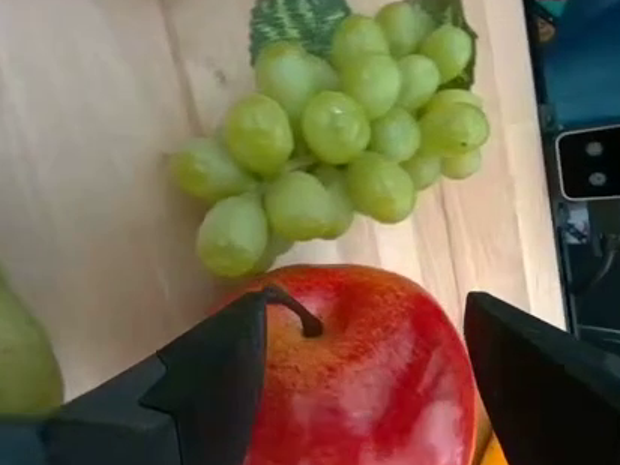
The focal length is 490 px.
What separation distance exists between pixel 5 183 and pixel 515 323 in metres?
0.122

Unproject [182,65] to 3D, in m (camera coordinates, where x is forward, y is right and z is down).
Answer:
(0.151, -0.039, -0.052)

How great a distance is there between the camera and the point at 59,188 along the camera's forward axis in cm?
13.0

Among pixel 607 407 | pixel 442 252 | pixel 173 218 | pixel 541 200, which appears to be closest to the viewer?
pixel 607 407

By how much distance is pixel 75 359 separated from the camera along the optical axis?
0.434ft

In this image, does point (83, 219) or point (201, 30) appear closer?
point (83, 219)

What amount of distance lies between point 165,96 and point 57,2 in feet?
0.117

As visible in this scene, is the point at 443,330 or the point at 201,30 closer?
the point at 443,330

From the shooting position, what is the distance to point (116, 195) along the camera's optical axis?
0.139 metres

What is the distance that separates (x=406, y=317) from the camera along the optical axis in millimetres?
117

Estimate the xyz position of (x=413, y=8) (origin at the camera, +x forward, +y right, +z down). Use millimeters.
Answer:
(178, 39, -83)

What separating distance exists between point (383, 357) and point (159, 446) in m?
0.064

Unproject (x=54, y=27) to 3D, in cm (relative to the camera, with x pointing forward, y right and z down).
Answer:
(12.9, -6.7, -5.4)

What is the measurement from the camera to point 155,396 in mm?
63

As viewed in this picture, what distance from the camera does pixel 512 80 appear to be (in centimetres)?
27.6

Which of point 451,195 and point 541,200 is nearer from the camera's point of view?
point 451,195

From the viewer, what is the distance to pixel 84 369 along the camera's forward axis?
13.4 centimetres

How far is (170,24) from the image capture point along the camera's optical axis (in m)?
0.149

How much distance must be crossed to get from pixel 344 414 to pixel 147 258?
7.6cm

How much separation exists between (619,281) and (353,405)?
2.187m

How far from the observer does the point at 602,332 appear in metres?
2.004

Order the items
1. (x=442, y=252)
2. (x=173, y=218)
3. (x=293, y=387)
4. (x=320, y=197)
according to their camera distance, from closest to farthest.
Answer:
(x=293, y=387)
(x=320, y=197)
(x=173, y=218)
(x=442, y=252)

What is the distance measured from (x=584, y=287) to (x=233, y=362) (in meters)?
0.321
